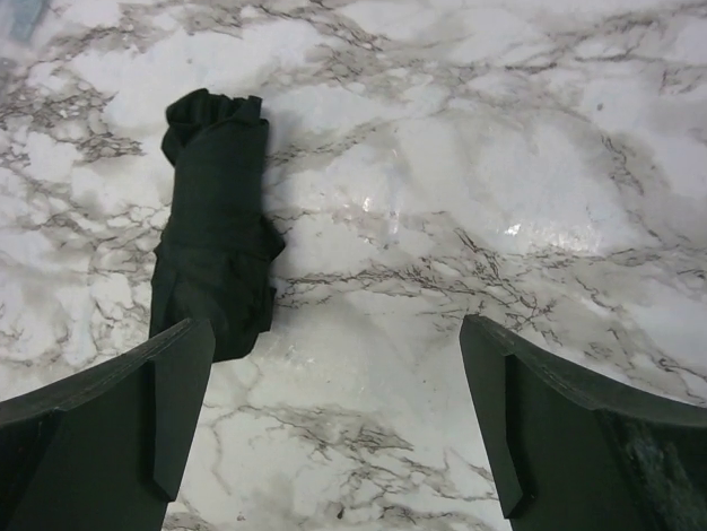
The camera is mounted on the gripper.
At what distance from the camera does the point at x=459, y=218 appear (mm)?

295 mm or so.

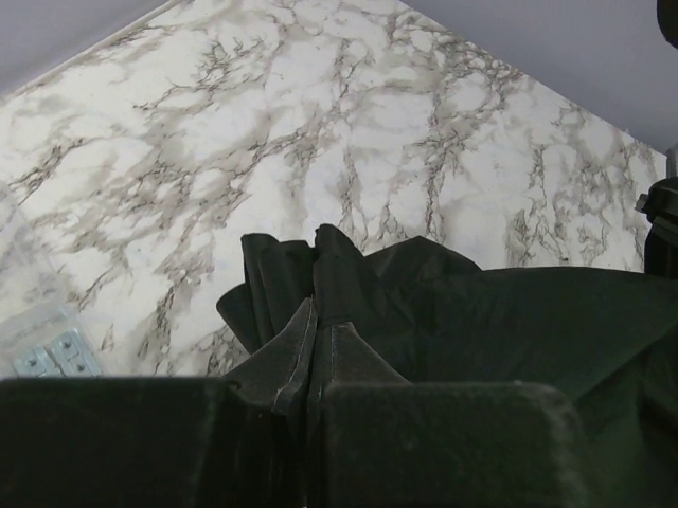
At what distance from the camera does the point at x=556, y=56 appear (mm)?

654 mm or so.

